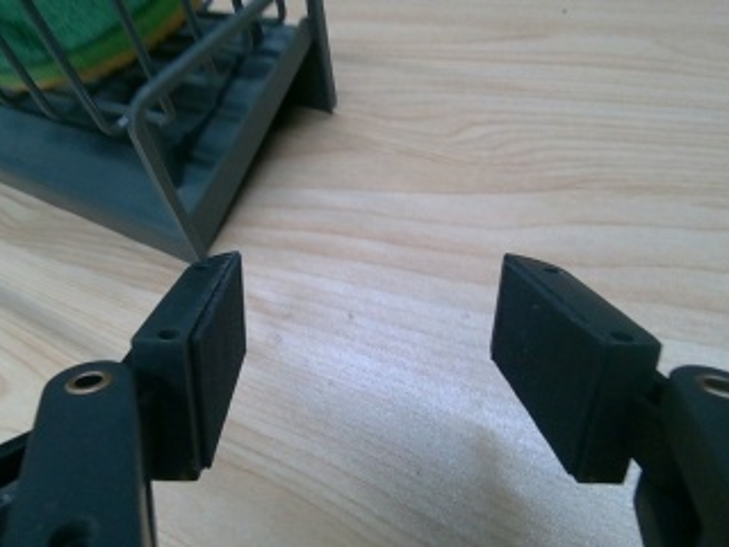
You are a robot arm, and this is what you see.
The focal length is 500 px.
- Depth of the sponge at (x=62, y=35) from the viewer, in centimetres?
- Its depth is about 13.6 centimetres.
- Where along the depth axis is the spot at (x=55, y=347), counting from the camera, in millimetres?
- It's about 153 millimetres away.
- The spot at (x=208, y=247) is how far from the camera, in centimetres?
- About 16.7 centimetres from the camera.
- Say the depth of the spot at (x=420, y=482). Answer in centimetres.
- The camera is 11.8 centimetres from the spot at (x=420, y=482).
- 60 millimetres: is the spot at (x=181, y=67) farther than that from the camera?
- Yes
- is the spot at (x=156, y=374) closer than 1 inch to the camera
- No
